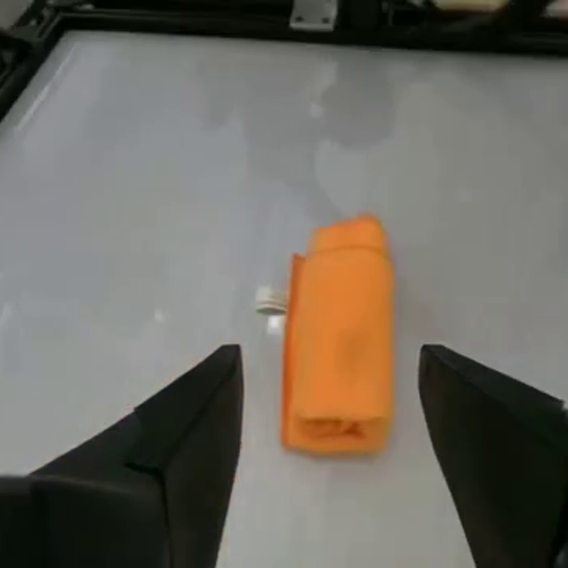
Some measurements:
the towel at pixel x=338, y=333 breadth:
3 inches
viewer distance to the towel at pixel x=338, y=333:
13 inches
